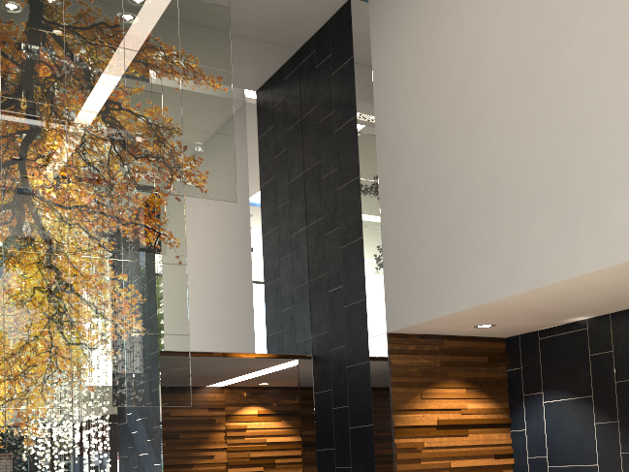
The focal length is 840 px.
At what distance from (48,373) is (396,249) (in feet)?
9.51

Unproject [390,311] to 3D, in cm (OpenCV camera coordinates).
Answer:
(64, 63, 703)

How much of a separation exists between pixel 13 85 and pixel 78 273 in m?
1.43

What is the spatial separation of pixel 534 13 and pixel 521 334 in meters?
2.85

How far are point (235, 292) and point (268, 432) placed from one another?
3544mm

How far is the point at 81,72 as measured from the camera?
687 cm

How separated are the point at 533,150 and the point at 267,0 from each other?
347 cm

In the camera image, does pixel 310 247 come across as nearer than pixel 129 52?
No

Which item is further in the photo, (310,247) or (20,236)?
(310,247)

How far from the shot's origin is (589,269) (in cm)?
508

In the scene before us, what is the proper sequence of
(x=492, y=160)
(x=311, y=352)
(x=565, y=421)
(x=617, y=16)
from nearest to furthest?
1. (x=617, y=16)
2. (x=492, y=160)
3. (x=565, y=421)
4. (x=311, y=352)

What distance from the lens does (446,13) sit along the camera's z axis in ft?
22.2

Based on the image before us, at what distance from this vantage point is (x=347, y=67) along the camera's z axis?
8081 mm

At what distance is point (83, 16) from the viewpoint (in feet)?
23.0

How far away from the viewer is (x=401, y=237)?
275 inches

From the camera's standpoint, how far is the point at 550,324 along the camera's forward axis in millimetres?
6947

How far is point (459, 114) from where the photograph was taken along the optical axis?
6.46 meters

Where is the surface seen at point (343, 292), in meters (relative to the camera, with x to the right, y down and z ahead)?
(0.27, 0.52, 7.76)

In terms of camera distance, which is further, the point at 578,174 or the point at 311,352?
the point at 311,352

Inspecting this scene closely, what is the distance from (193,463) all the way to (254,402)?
45.5 inches

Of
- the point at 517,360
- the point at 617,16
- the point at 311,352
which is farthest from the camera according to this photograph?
the point at 311,352

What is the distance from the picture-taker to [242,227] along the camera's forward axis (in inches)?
323

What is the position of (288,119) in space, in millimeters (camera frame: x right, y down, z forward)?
(-249, -1130, 8768)
